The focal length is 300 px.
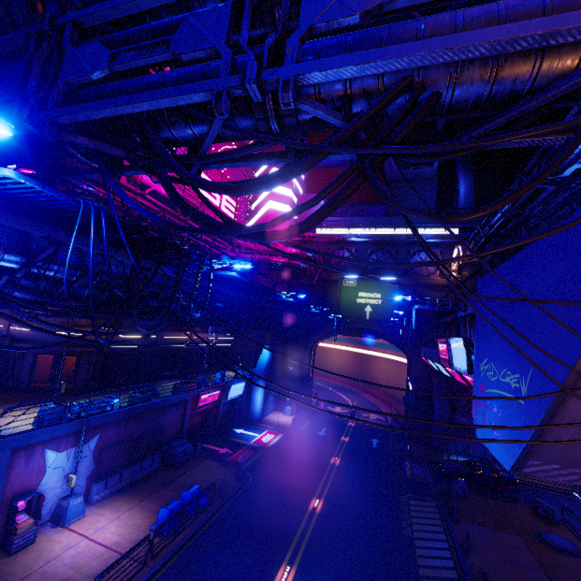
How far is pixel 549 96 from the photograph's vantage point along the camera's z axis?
387cm

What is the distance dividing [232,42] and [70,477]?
19204 mm

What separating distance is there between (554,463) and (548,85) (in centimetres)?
858

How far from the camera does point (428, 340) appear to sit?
28.6 m

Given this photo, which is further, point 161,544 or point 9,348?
point 161,544

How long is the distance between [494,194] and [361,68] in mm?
57495

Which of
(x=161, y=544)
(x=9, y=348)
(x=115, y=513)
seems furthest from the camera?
(x=115, y=513)

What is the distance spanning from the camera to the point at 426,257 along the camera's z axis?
39.1 meters

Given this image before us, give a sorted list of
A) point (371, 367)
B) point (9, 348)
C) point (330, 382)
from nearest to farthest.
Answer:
point (9, 348), point (371, 367), point (330, 382)

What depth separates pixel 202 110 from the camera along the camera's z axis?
18.2 feet

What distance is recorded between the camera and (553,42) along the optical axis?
341 centimetres

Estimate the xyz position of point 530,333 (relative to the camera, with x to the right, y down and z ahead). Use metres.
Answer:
(6.04, 1.09, 7.58)

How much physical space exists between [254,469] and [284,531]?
23.3ft

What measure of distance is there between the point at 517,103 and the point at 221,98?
13.8 feet

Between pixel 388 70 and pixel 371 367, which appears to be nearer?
pixel 388 70

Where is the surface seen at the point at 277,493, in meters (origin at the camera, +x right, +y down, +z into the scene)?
(-0.87, 13.41, 19.59)

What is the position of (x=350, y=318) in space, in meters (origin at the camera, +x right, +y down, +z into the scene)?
(7.54, 3.57, 37.86)

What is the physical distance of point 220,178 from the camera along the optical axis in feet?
111

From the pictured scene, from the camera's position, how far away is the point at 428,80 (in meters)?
4.39

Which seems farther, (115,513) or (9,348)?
(115,513)

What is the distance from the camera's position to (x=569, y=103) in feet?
14.4

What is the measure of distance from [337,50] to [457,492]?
27.7 meters

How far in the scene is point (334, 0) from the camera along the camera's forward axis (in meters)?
4.26
